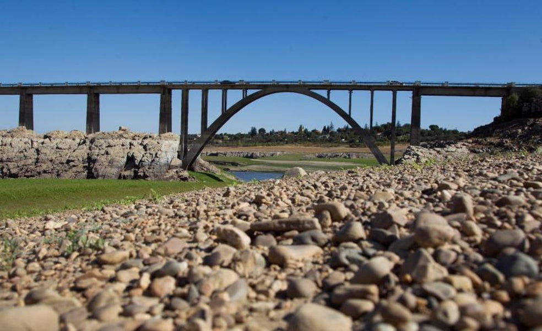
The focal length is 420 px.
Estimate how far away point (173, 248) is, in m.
3.852
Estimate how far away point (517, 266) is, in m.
2.480
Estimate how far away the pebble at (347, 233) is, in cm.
352.9
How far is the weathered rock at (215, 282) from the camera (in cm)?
294.9
